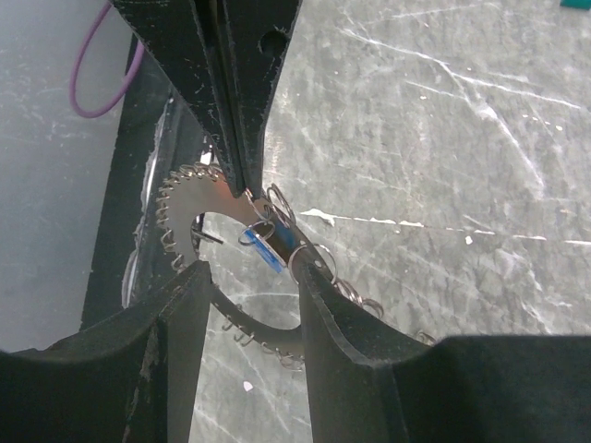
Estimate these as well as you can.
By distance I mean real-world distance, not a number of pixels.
point x=310, y=266 → point x=186, y=150 length: 330 millimetres
deeper of point x=353, y=20 and point x=310, y=266: point x=353, y=20
distance from camera to point x=74, y=288: 422 millimetres
point-to-point distance point x=74, y=288–point x=15, y=147: 200 millimetres
point x=127, y=394 distance from lens: 62 millimetres
Euclidean distance point x=127, y=394 to point x=78, y=18: 563 millimetres
point x=15, y=147 depth from viewpoint: 467 millimetres
point x=186, y=150 range from camera: 428 millimetres
